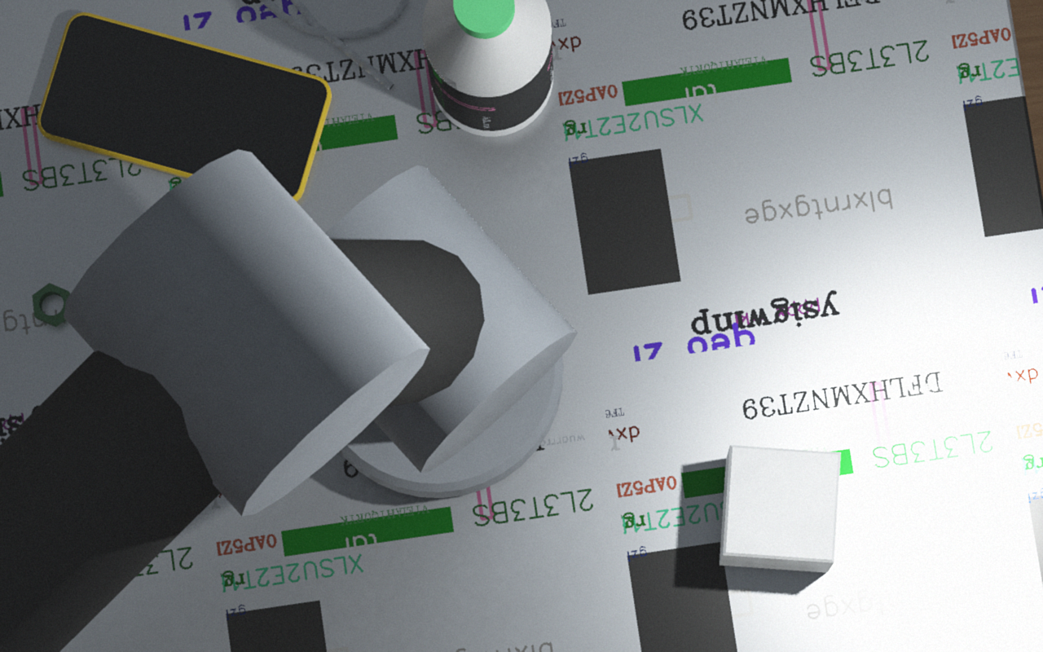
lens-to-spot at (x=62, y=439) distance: 1.58 m
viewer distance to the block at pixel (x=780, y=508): 2.02 m
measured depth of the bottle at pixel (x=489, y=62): 1.98 m
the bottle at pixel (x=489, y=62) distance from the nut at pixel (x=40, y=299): 0.29 m
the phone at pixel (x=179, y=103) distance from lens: 2.11 m
